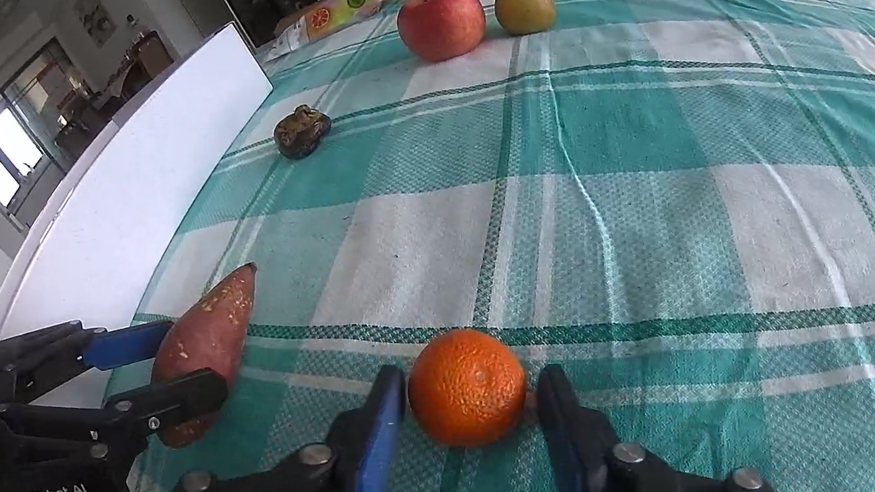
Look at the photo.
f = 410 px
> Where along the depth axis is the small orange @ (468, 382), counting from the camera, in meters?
Looks like 0.107 m.
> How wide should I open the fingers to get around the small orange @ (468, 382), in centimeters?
Something like 3.3 cm.
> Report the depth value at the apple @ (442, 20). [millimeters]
Its depth is about 253 mm.
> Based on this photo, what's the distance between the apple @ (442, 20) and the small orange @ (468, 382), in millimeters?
I get 256 mm.
